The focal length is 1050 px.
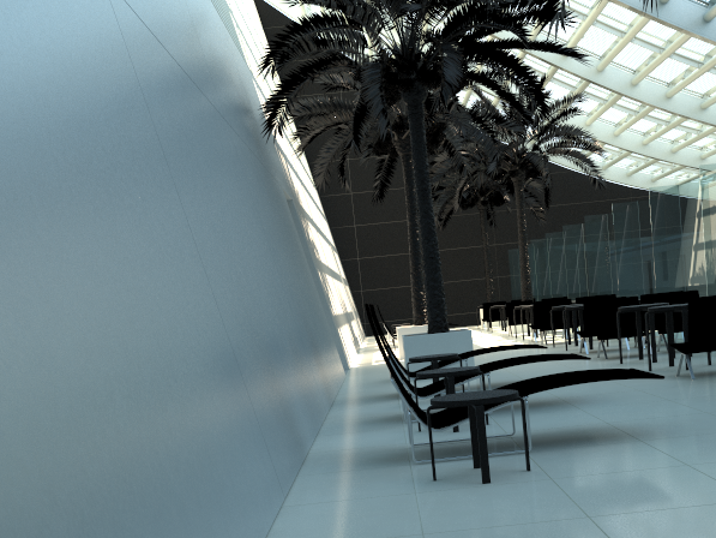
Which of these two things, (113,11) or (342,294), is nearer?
(113,11)

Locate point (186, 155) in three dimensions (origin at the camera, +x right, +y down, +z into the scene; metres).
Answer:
(-1.17, -0.75, 7.41)

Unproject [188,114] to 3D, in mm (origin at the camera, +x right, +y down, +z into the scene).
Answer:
(-1291, -1155, 8370)

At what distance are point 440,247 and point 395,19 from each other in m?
25.4

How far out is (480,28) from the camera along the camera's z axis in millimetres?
15193

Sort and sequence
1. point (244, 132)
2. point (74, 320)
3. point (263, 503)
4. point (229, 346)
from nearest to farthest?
1. point (74, 320)
2. point (263, 503)
3. point (229, 346)
4. point (244, 132)

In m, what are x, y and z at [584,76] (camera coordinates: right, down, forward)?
(5.85, -4.89, 27.80)

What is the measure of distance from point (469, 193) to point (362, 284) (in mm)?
6041

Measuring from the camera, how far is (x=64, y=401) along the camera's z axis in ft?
9.80

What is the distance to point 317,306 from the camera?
1621 cm

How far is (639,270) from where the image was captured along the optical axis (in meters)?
20.8

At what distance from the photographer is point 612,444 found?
7.17 meters

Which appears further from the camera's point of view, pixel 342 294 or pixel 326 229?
pixel 326 229

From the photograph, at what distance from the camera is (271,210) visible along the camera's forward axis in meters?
13.6

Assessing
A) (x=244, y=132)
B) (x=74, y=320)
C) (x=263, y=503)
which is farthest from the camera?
(x=244, y=132)

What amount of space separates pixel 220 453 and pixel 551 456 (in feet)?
9.37

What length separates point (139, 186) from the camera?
530cm

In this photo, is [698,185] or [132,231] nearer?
[132,231]

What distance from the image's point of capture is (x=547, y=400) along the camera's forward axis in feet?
34.6

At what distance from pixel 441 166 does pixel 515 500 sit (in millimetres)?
23486

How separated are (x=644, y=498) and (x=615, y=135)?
97.5 ft

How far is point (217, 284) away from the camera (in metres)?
6.73

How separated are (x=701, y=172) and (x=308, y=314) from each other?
237 inches
